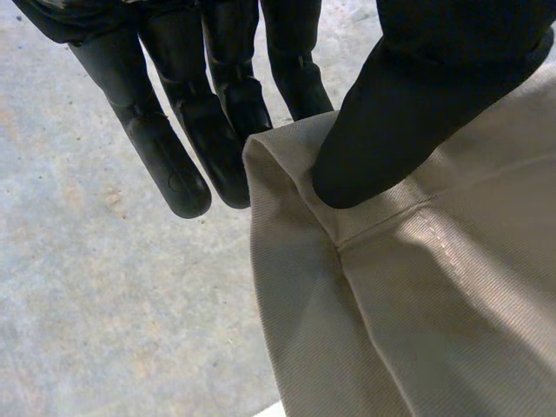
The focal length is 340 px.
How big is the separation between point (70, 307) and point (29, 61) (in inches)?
15.61

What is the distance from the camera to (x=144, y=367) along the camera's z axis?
52.3 centimetres

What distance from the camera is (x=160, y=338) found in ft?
1.746

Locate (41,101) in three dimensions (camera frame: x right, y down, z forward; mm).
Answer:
(-379, -176, 538)

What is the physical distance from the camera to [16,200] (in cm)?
51.7

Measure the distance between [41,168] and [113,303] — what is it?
23.9 cm

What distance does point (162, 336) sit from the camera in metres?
0.533

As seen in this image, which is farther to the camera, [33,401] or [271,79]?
[271,79]

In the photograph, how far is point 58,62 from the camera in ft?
1.800

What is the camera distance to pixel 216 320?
0.551 metres

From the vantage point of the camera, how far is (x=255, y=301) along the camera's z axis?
1.857 feet

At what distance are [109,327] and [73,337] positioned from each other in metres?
0.051

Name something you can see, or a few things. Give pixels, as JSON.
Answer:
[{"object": "shorts", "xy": [407, 295]}]

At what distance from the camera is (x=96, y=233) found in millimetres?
533

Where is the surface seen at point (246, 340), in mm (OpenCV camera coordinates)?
(-53, 212, 556)

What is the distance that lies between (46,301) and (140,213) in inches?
7.40
